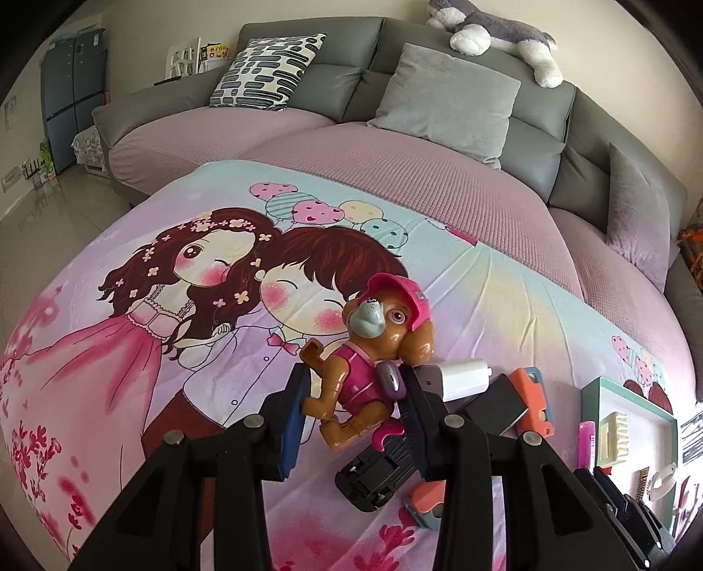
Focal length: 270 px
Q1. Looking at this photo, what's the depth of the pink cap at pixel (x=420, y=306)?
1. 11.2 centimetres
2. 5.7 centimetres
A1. 1

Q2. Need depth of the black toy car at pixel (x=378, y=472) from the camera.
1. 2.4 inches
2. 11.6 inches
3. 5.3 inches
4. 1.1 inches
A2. 3

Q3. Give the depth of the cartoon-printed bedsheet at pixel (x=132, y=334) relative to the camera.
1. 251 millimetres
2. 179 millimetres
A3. 2

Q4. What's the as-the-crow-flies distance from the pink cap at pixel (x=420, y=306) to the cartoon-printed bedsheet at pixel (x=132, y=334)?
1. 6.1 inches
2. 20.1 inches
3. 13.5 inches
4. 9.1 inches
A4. 4

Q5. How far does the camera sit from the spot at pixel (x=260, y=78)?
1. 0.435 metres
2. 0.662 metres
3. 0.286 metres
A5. 2

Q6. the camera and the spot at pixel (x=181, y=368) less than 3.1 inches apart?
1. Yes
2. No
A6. 2

